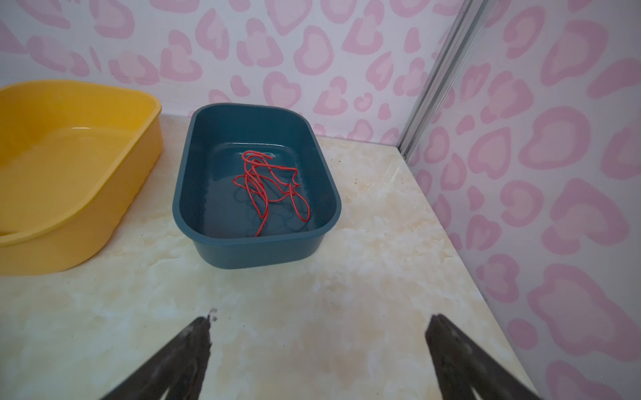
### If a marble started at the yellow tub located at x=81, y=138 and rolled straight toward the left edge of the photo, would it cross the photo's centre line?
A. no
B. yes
A.

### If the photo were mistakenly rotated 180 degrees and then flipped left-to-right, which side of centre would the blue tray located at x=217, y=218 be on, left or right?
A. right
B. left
B.

